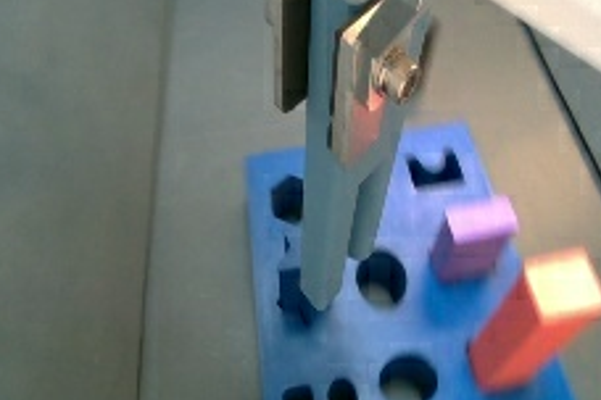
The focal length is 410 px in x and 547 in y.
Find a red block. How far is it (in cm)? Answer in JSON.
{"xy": [541, 319], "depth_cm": 22.8}
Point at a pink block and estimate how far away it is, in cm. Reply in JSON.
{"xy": [478, 235], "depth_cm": 30.7}
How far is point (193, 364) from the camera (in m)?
0.366
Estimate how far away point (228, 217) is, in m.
0.435
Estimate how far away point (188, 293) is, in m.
0.396
